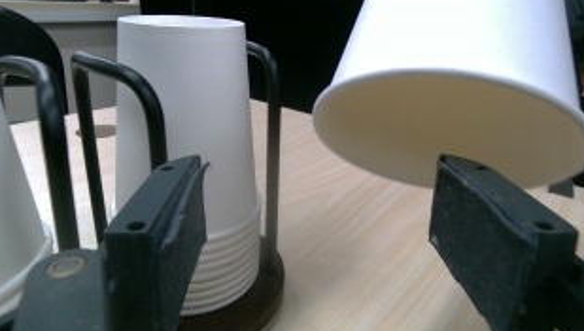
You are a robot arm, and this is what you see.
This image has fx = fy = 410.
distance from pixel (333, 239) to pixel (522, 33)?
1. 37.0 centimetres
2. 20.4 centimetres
2

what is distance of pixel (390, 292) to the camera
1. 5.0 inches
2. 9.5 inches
2

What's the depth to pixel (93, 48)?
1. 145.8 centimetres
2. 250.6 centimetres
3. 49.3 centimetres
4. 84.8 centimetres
1

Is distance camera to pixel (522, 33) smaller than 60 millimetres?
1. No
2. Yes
1

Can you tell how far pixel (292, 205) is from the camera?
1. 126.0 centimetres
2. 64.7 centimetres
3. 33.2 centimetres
3

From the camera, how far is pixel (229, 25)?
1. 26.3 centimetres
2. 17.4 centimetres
2

